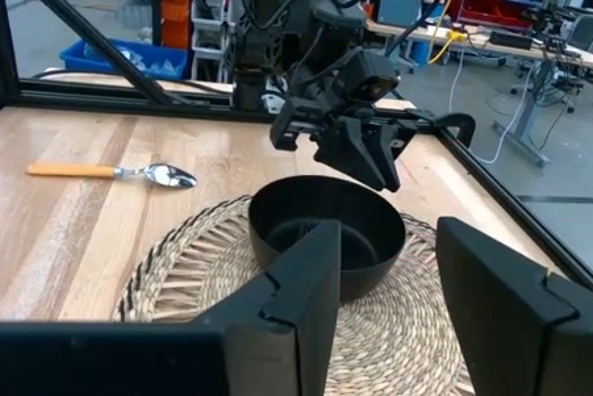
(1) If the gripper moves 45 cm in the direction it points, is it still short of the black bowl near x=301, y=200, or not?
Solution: no
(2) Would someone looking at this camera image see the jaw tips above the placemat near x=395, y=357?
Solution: yes
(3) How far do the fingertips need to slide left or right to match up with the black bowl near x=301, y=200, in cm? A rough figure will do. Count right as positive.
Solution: -6
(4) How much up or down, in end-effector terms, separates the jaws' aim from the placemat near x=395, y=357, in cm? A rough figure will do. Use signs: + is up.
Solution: -23
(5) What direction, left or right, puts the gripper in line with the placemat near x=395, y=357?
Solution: right
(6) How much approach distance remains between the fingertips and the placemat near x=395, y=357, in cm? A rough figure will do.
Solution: 19
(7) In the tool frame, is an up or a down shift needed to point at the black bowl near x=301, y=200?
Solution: down
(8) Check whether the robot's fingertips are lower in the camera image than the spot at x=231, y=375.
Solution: no
